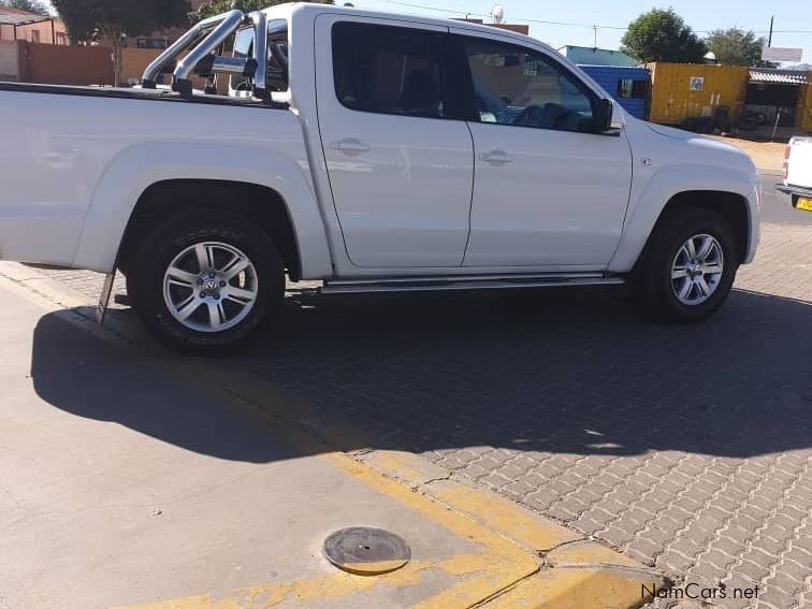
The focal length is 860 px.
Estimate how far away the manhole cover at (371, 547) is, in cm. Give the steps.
Opposite edges: (321, 550), (410, 550)
Physical size ~ 33.6 cm
Size in the image = 410 - 321 = 89 px
Distance = focal length * physical size / size in the image = 860 * 33.6 / 89 = 324.7 cm
